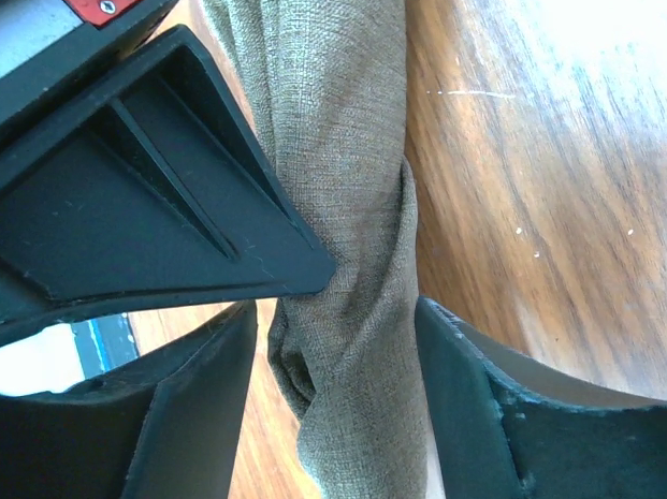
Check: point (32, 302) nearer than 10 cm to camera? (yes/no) yes
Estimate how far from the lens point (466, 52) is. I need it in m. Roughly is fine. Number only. 0.17
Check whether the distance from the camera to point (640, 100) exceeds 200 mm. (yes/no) no
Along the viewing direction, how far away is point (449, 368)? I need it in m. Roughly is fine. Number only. 0.10
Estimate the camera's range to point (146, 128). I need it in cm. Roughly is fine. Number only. 10
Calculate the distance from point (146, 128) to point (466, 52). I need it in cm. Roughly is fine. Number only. 13
